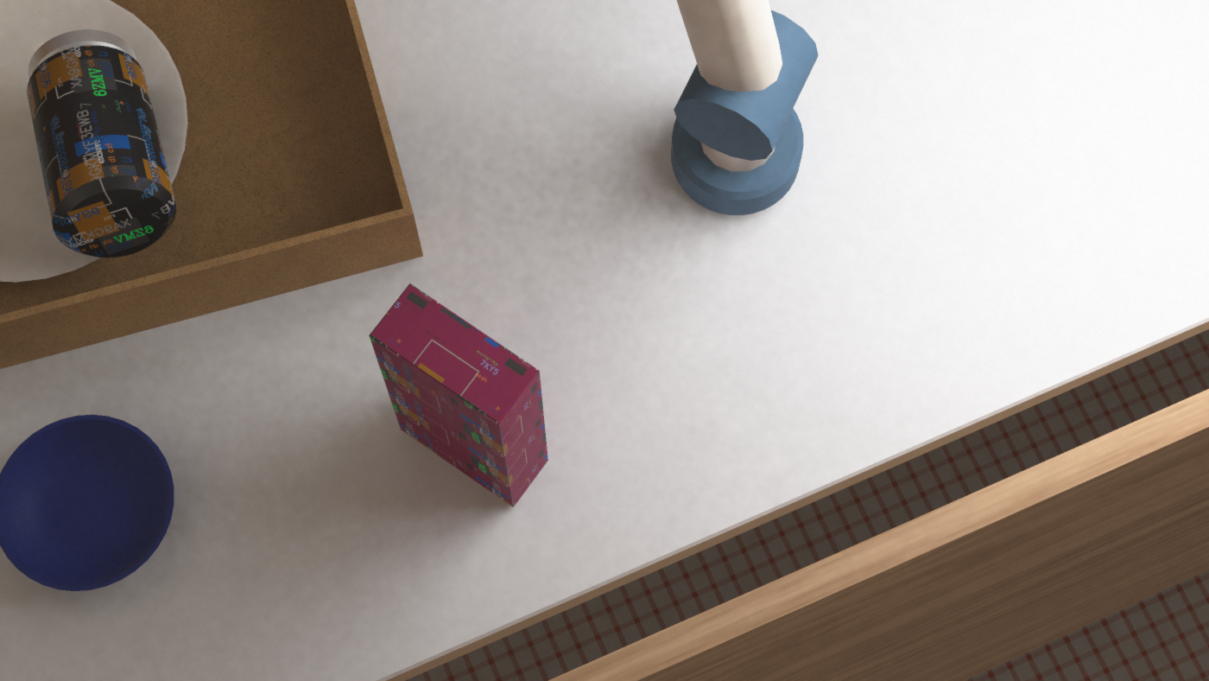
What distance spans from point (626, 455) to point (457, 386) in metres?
0.215

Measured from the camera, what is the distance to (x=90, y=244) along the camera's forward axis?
129.9 centimetres

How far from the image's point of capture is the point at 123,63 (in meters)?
1.335

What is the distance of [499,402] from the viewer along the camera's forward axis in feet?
3.727

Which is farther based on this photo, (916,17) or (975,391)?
(916,17)

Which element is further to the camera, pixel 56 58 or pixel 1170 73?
pixel 1170 73

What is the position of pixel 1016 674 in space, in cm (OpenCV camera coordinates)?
(41.9, 33.9, 206.1)

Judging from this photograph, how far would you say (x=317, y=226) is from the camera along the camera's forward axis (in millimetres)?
1373

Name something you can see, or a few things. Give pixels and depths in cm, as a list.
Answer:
- box [462, 394]: 113.8 cm
- bowl [84, 502]: 131.0 cm

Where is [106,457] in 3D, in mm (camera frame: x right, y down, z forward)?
(-324, 76, 1317)

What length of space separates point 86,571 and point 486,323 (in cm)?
30.3

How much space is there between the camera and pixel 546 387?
133.9 centimetres

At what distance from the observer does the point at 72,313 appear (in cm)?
129.2

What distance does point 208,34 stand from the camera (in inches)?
55.90

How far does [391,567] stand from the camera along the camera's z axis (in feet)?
4.266

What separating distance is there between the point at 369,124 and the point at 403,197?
11.6 cm

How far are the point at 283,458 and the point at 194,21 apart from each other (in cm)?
32.7
